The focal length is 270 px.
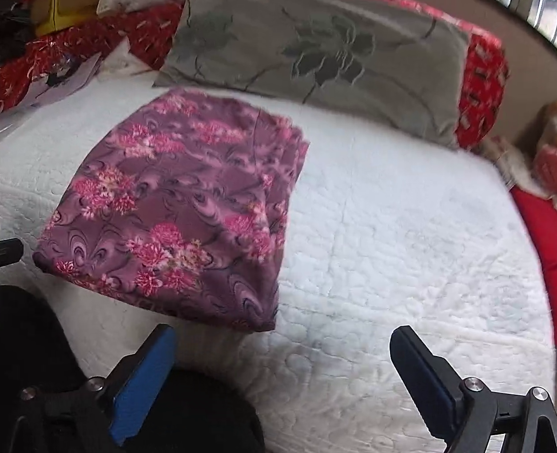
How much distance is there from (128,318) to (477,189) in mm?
536

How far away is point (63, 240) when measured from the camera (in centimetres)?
19.0

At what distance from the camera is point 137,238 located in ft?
0.68

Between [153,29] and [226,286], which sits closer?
[226,286]

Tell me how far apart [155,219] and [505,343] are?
0.37 metres

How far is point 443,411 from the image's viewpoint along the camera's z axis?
0.06 meters

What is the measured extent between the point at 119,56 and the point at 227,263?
778 mm

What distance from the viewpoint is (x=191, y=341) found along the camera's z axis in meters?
0.21

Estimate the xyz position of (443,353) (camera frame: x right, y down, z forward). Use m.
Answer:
(0.147, 0.110, 0.192)

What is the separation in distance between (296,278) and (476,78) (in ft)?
2.10

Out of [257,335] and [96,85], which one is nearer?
[257,335]

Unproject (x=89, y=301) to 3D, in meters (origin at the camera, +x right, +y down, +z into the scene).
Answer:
(-0.183, 0.068, 0.211)

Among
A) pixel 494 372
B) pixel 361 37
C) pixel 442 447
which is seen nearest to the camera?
pixel 442 447

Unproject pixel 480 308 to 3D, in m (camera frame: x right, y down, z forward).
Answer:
(0.217, 0.083, 0.224)

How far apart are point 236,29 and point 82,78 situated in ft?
1.52

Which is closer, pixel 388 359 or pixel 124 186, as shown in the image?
pixel 388 359

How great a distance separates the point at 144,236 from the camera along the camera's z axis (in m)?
0.21

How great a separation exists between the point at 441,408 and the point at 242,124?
33.1cm

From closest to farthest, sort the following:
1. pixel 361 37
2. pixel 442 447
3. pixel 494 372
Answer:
pixel 442 447 → pixel 494 372 → pixel 361 37

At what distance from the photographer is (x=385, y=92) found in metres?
0.44

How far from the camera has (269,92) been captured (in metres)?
0.48

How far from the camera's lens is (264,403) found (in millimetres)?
192

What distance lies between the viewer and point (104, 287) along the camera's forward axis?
0.19 m
